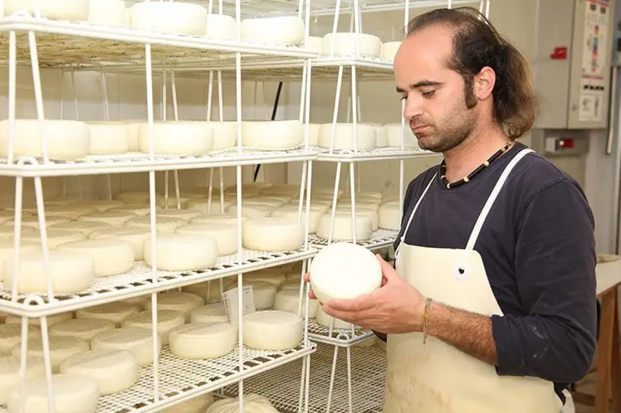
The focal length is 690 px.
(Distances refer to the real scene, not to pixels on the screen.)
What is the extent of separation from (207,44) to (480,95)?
698 mm

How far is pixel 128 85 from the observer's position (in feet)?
9.51

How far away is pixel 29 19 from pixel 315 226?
1352mm

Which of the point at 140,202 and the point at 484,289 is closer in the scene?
the point at 484,289

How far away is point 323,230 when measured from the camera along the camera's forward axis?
95.1 inches

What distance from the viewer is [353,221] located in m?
2.24

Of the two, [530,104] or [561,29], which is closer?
[530,104]

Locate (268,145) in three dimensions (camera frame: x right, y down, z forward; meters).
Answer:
(-0.13, -0.19, 2.13)

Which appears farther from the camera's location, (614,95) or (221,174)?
(614,95)

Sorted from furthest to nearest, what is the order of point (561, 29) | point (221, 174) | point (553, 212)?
1. point (561, 29)
2. point (221, 174)
3. point (553, 212)

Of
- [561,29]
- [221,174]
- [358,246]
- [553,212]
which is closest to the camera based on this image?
[553,212]

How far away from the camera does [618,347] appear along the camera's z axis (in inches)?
144

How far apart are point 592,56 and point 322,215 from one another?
9.18 feet

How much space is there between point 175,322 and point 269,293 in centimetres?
46

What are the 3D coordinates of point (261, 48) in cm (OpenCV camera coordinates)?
(-14, -43, 190)

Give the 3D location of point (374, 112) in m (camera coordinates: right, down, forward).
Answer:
(0.37, -0.55, 4.02)

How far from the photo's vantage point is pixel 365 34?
243 cm

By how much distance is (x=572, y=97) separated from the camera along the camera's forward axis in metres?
4.27

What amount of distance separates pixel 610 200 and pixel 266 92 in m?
2.68

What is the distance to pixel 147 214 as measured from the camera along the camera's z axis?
7.68 feet

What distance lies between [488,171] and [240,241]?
70cm

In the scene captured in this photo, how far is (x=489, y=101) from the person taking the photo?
1.74 m

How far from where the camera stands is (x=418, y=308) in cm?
156
